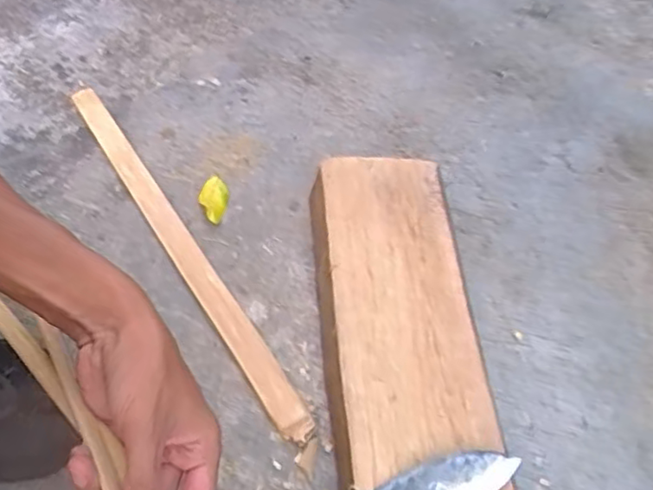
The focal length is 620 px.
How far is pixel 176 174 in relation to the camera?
630 millimetres

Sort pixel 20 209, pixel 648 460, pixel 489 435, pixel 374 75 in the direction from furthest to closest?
pixel 374 75, pixel 648 460, pixel 489 435, pixel 20 209

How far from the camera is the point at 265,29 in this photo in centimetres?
75.2

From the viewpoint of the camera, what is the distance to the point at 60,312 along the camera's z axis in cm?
35.9

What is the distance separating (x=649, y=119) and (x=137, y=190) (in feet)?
1.877

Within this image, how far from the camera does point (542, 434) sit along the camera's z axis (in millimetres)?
554

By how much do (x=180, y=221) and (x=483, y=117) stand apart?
0.367 meters

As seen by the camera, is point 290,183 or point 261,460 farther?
point 290,183

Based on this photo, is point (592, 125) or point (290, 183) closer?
point (290, 183)

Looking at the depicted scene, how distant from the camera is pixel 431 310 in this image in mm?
540

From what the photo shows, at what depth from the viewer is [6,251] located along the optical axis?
1.130 feet

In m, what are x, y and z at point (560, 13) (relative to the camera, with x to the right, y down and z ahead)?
(0.290, -0.298, 0.835)

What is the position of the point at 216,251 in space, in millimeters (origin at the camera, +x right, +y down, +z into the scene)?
(-109, 6, 595)

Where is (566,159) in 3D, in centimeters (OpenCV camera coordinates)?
(24.9, -9.4, 71.2)

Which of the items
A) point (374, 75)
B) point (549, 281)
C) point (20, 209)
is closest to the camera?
point (20, 209)

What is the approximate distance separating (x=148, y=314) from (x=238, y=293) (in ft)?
0.685

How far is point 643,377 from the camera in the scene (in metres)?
0.597

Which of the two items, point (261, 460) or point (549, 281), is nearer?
point (261, 460)

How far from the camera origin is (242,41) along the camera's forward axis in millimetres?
742

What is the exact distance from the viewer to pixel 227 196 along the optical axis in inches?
24.22

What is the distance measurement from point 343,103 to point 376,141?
0.061 meters

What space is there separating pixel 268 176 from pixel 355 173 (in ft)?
0.342

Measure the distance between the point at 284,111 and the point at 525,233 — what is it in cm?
27.9
